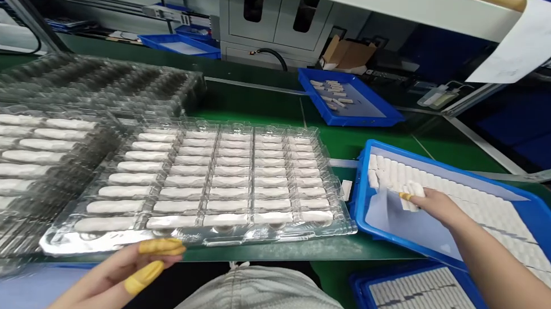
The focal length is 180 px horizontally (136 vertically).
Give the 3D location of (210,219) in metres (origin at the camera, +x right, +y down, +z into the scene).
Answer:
(-0.120, 0.158, 0.350)

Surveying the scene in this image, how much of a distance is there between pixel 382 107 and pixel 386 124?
0.16 meters

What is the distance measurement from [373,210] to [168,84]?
0.82 meters

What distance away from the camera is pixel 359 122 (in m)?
0.70

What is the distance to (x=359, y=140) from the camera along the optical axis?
76.9cm

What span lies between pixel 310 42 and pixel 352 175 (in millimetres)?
1280

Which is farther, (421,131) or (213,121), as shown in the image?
(421,131)

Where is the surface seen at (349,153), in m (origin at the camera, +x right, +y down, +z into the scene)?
(0.309, -0.006, 0.732)

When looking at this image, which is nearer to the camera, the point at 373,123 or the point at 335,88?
the point at 373,123

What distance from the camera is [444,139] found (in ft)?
3.58

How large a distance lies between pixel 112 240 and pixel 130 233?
0.02m

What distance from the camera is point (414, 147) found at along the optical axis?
35.23 inches

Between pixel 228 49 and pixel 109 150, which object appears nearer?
pixel 109 150

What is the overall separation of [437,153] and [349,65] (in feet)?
3.55

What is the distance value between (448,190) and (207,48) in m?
1.95

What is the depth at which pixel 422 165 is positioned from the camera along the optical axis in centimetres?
61.1

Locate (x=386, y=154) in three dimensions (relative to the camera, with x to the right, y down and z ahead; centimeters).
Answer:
(38.8, -0.2, 60.8)

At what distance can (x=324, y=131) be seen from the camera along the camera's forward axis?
2.455 ft

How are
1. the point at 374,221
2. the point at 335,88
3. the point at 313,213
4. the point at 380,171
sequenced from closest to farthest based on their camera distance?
1. the point at 313,213
2. the point at 374,221
3. the point at 380,171
4. the point at 335,88

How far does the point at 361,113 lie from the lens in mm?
816

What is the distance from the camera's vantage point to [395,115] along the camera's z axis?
0.78 meters

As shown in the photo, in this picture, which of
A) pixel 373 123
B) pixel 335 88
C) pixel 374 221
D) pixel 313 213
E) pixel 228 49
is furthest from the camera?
pixel 228 49

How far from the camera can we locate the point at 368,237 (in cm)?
45.4
